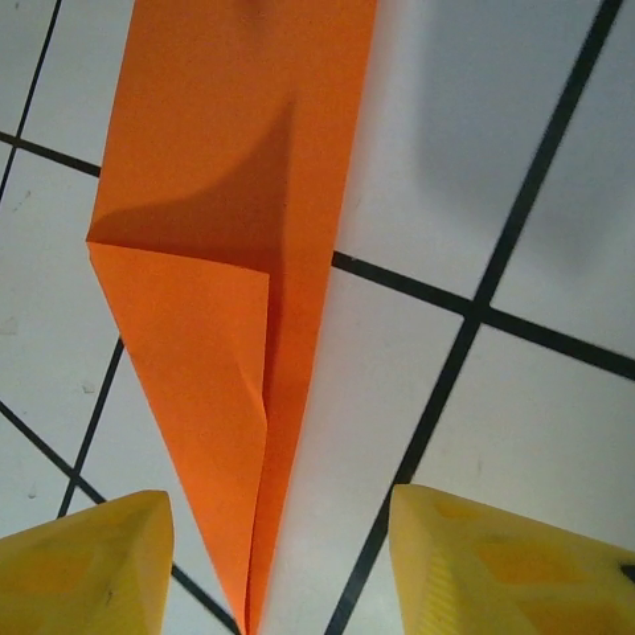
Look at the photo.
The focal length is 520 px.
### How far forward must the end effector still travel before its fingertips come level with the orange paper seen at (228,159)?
8.9 centimetres from the fingertips.

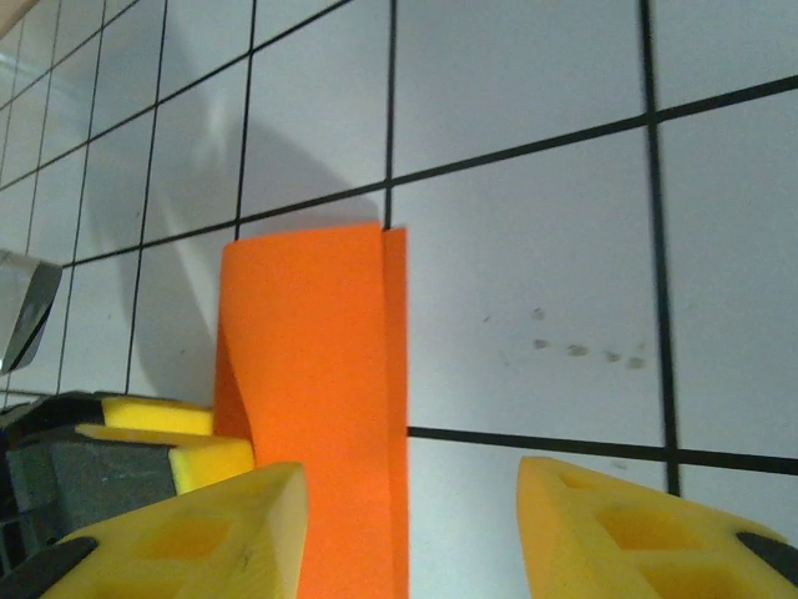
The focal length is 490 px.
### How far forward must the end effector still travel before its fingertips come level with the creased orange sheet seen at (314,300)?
12.1 centimetres from the fingertips.

